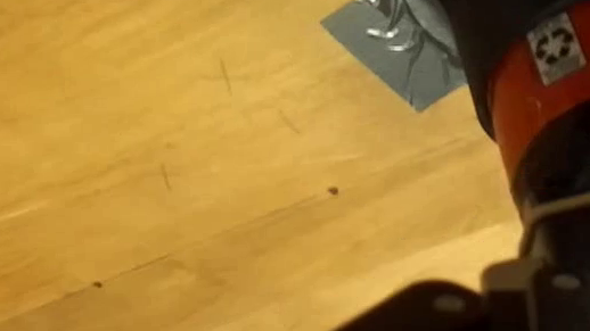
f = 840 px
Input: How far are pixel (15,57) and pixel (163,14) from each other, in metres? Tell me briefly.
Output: Pixel (15,57) and pixel (163,14) sit about 0.057m from each other.
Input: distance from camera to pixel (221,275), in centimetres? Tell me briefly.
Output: Relative to the camera, pixel (221,275) sits at a depth of 45.8cm.
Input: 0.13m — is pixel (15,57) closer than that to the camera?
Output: Nope
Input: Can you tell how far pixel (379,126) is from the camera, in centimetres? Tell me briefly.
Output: The distance from the camera to pixel (379,126) is 36.9cm.
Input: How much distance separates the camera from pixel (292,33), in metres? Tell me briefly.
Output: The camera is separated from pixel (292,33) by 0.320m.
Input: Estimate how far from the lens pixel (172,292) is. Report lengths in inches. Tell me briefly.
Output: In this image, the depth of pixel (172,292) is roughly 18.4in.
